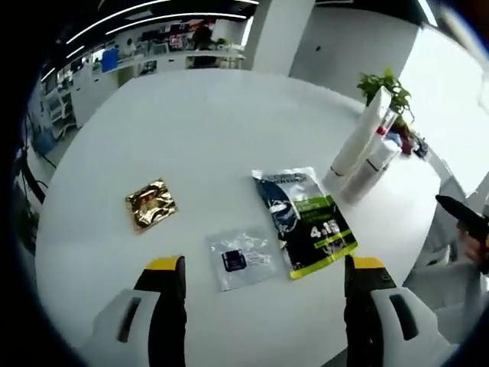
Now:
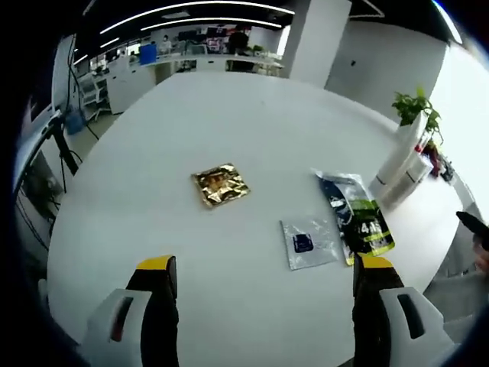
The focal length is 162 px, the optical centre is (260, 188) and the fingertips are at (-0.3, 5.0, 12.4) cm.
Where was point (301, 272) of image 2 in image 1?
[234, 293]
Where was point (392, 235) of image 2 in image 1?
[353, 233]
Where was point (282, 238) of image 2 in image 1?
[210, 258]
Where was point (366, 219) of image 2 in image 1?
[317, 221]
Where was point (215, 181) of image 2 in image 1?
[146, 201]
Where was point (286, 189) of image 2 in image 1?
[216, 200]
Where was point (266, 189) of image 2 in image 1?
[195, 202]
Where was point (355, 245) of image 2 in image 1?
[302, 255]
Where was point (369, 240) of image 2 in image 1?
[322, 245]
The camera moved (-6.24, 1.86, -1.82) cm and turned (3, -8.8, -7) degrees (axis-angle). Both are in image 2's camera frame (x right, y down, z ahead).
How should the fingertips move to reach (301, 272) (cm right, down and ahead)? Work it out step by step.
Match in image 1: (234, 293)
Lens distortion: too large to triangulate
Depth by eye ≈ 15.2 cm
Right of the camera ≈ 4.3 cm
Down from the camera ≈ 9.0 cm
From the fingertips = (right, down, depth) - fingertips = (4.3, 9.0, 15.2) - (-0.3, 5.0, 12.4) = (4.6, 4.0, 2.8) cm
Between the fingers? no
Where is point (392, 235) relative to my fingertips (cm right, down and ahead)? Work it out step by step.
Match in image 1: (353, 233)
Lens distortion: too large to triangulate
Depth by eye ≈ 20.3 cm
Right of the camera ≈ 22.9 cm
Down from the camera ≈ 8.1 cm
From the fingertips = (right, down, depth) - fingertips = (22.9, 8.1, 20.3) - (-0.3, 5.0, 12.4) = (23.2, 3.1, 7.9) cm
Between the fingers? no
